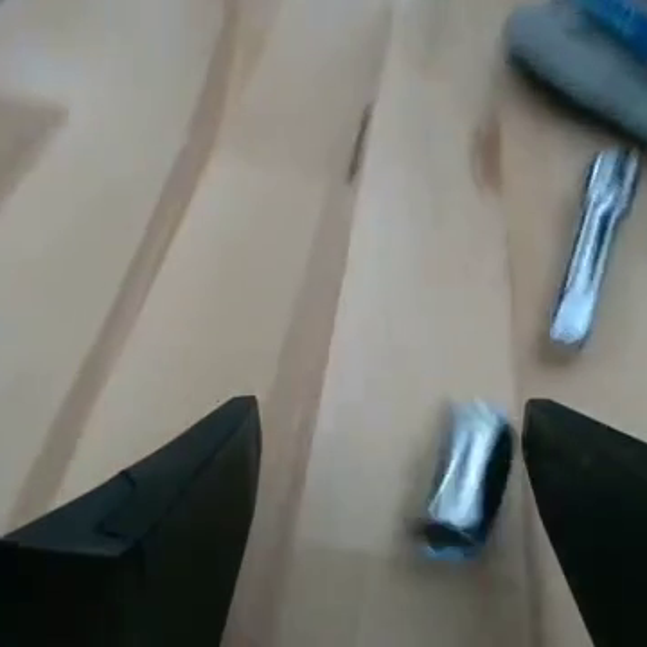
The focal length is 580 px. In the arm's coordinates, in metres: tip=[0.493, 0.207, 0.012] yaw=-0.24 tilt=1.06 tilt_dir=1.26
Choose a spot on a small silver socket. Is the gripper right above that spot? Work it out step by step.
Small silver socket: at (464, 471)
Going straight down, the gripper lands at: (386, 456)
Offset right in the image ≈ 0.013 m
Offset up in the image ≈ -0.007 m
Image right, in the arm's axes = (cos(yaw), sin(yaw)) = (cos(-0.24), sin(-0.24)) = (0.971, -0.238)
Image up, in the arm's axes = (-sin(yaw), cos(yaw)) = (0.238, 0.971)
Move = offset right × image right + offset up × image up = 0.013 × (0.971, -0.238) + (-0.007) × (0.238, 0.971) = (0.011, -0.010) m
Goal = tip + move = (0.493, 0.207) + (0.011, -0.010) = (0.504, 0.197) m
Distance to move = √(0.011² + (-0.010)²) = 0.015 m
Lined up (within 0.02 m)? 0.015 < 0.02, so yes
